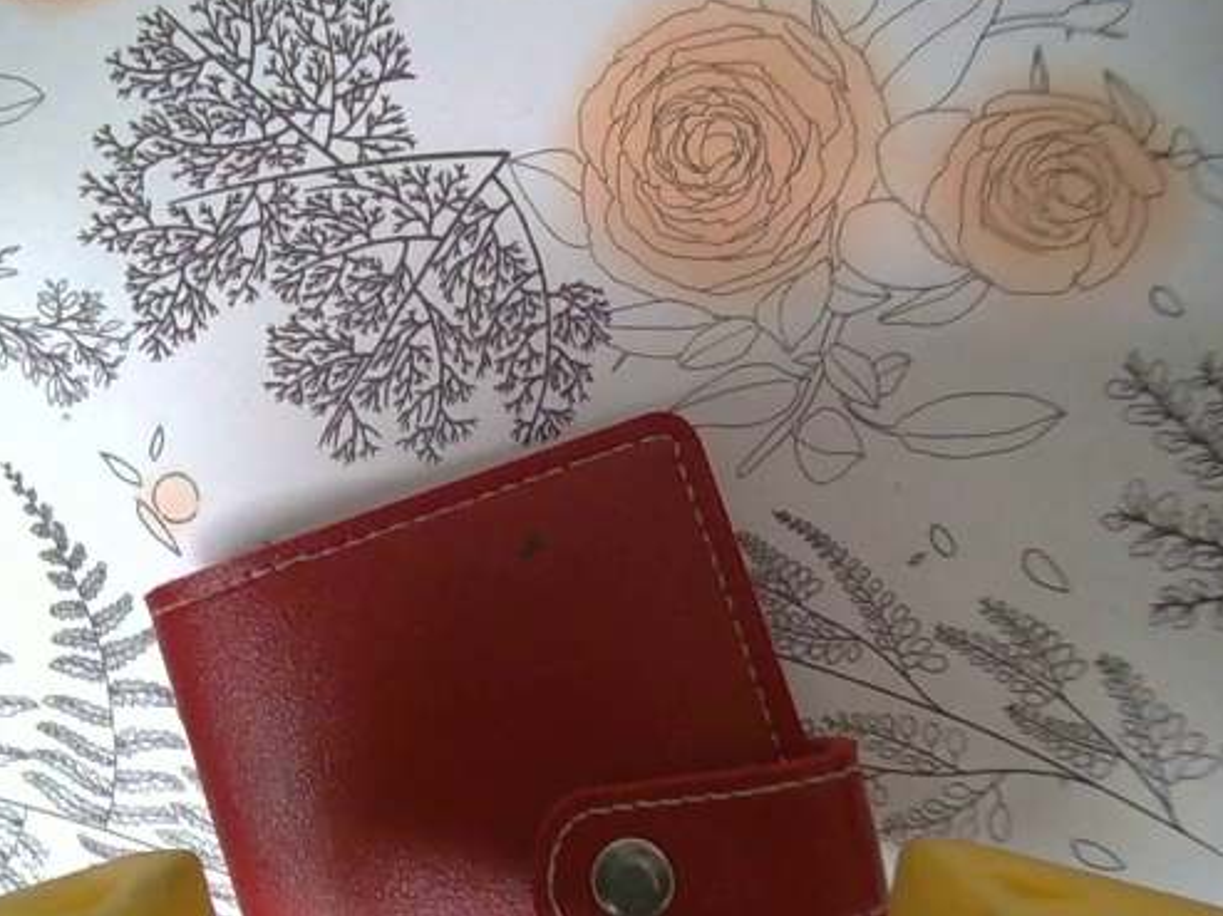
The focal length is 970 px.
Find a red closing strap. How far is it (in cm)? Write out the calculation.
Position in the image: (772, 855)
Edge pixels: (539, 905), (871, 832)
Apparent span = sqrt((871 - 539)**2 + (905 - 832)**2) = 340 px
Physical span ~ 3.8 cm
Depth = focal length * physical span / apparent span = 970 * 3.8 / 340 = 10.8 cm
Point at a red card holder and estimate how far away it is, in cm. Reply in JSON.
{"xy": [551, 857], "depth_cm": 11.0}
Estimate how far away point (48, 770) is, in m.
0.14
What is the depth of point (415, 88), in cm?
13.5
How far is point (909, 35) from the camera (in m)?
0.12
